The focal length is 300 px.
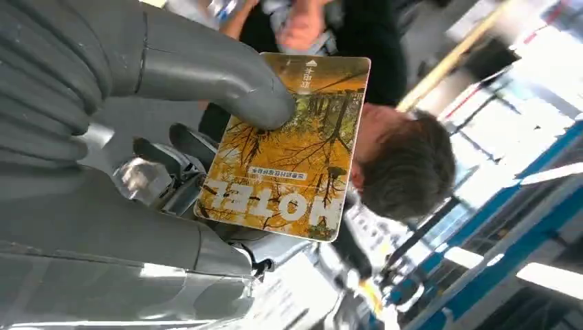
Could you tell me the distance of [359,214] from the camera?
7.169 feet

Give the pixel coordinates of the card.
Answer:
(287, 148)
